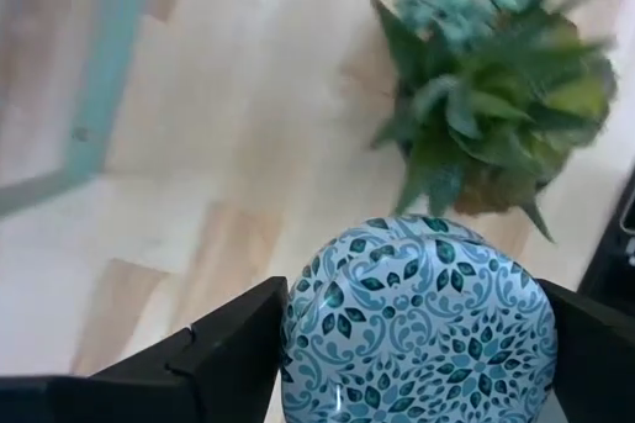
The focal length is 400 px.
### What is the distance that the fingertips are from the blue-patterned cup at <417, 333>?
32 mm

